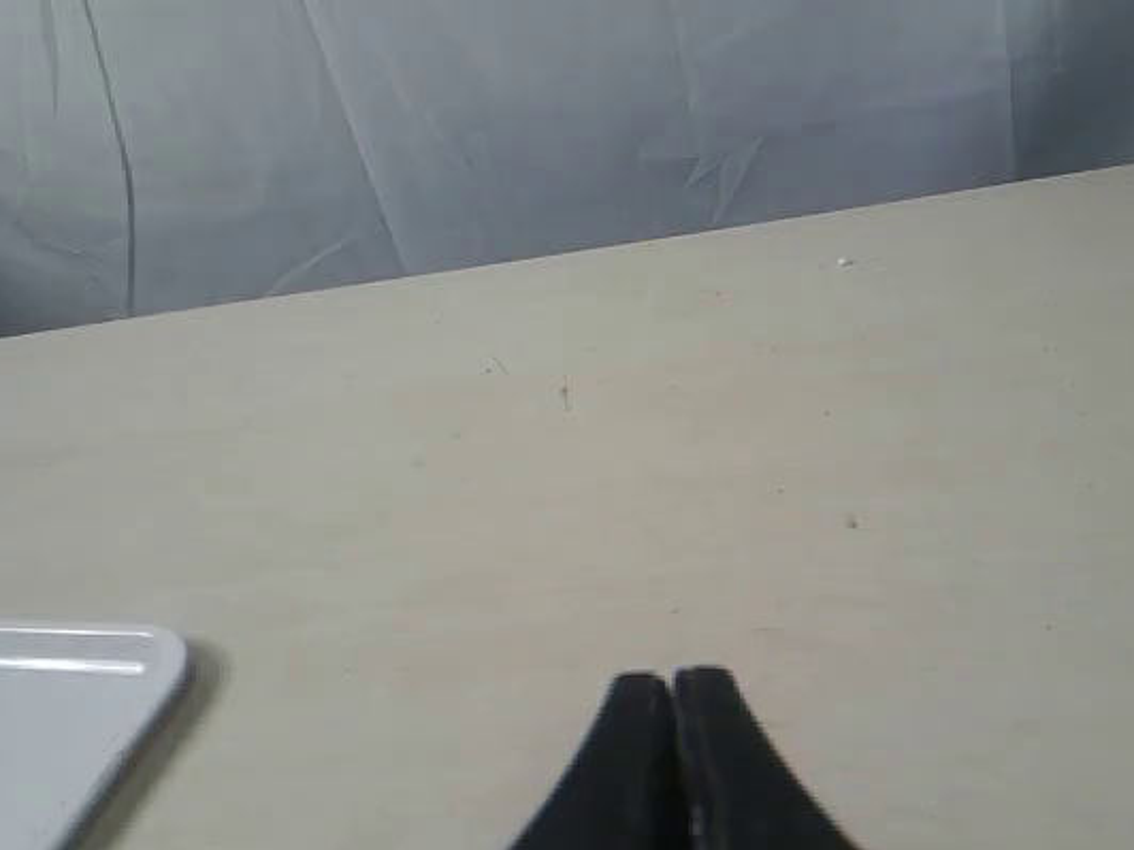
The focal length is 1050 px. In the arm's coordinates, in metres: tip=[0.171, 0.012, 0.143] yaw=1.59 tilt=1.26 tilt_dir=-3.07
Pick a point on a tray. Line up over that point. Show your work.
Tray: at (69, 714)
Spot straight below the gripper: below the picture
Error right in the picture ≈ -0.247 m
Error up in the picture ≈ 0.180 m
Picture right, in the arm's axes = (cos(yaw), sin(yaw)) = (cos(1.59), sin(1.59)) = (-0.019, 1.000)
Picture up, in the arm's axes = (-sin(yaw), cos(yaw)) = (-1.000, -0.019)
Move = error right × picture right + error up × picture up = -0.247 × (-0.019, 1.000) + 0.180 × (-1.000, -0.019) = (-0.175, -0.250) m
Target = tip + move = (0.171, 0.012) + (-0.175, -0.250) = (-0.004, -0.238) m
Length of the move = √((-0.175)² + (-0.250)²) = 0.305 m
Already lined up (within 0.02 m)? 0.305 ≥ 0.02, so no
